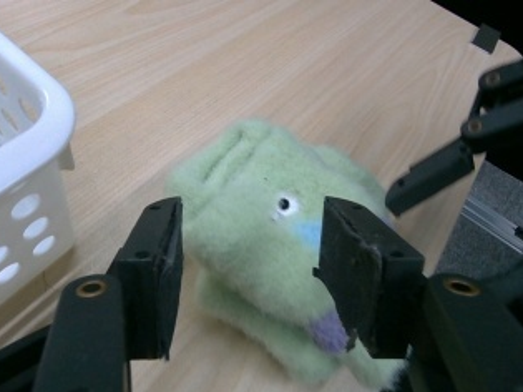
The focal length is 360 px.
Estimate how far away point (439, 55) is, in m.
0.315
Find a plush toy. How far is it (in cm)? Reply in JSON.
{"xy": [251, 185], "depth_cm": 14.1}
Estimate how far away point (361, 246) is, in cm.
7.6
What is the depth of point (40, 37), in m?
0.222
